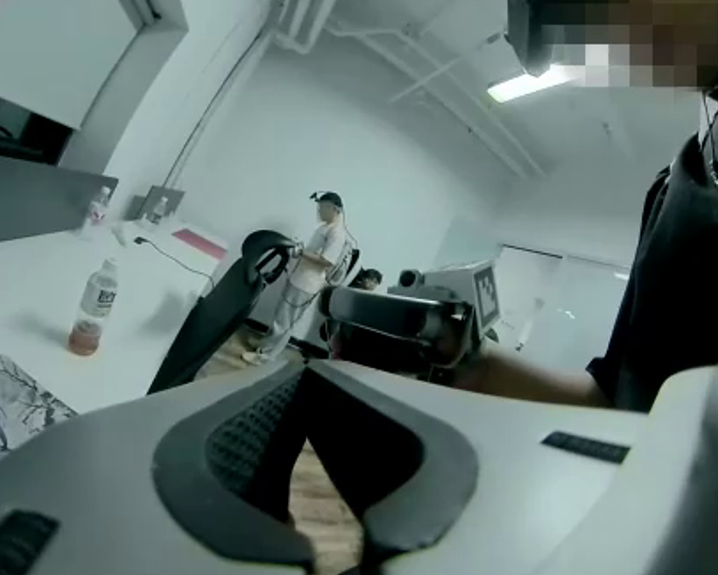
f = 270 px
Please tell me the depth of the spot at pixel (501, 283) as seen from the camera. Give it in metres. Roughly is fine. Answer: 3.5
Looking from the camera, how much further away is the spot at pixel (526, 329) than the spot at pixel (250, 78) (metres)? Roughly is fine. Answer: 1.2
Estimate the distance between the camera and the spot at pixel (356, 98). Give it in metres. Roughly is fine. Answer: 2.4
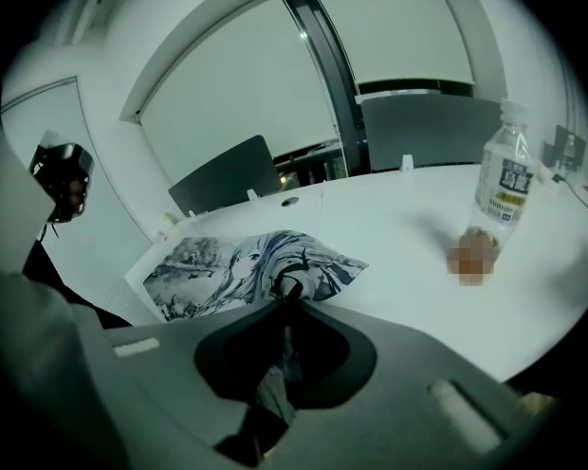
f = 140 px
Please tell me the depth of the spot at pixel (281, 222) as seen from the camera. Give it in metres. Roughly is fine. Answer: 0.4
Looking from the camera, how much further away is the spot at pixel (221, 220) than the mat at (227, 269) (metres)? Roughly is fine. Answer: 0.3
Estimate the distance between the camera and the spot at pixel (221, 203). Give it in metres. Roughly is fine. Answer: 0.7
